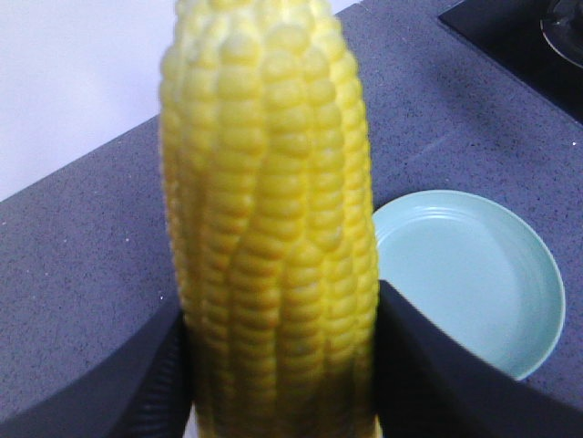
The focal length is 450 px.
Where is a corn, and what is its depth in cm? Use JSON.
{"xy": [266, 161], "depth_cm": 8.1}
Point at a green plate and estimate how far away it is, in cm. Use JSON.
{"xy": [462, 257], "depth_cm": 44.6}
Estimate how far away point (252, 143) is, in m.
0.080
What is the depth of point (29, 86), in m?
0.491
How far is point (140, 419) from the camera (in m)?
0.074
